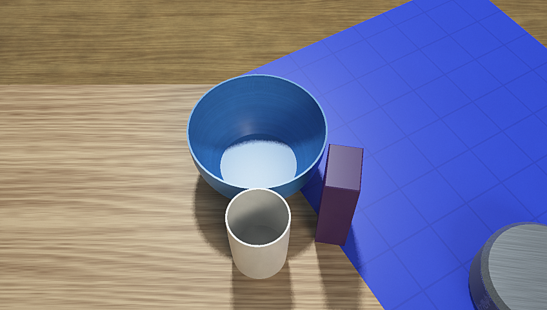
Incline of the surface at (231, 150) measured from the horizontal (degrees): 0 degrees
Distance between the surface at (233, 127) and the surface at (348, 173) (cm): 14.7 centimetres
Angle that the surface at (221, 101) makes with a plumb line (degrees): 10 degrees
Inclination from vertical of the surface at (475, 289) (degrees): 0 degrees
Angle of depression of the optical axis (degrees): 57 degrees
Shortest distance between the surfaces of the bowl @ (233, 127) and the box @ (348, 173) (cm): 0.7 centimetres
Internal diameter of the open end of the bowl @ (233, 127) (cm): 10.6 centimetres
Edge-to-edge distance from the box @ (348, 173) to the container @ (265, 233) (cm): 2.2 centimetres
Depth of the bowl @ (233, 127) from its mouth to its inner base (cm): 5.4 centimetres
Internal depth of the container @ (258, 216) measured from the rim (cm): 5.6 centimetres
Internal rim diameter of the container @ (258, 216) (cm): 4.2 centimetres
